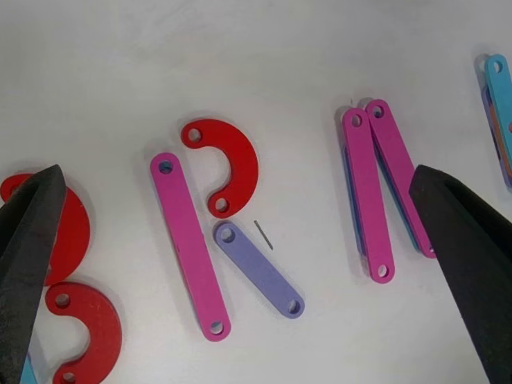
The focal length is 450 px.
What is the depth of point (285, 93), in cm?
32.2
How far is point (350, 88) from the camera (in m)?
0.335
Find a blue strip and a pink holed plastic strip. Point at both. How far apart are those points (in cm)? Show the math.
Blue strip: at (498, 76), depth ~ 35.6 cm
Pink holed plastic strip: at (181, 218), depth ~ 29.4 cm
Offset in the image plane ~ 27.5 cm
Depth offset = 35.6 - 29.4 = 6.2 cm
Total distance = sqrt(offset in the image plane**2 + depth offset**2) = sqrt(27.5**2 + 6.2**2) = 28.2 cm
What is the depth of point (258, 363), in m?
0.318
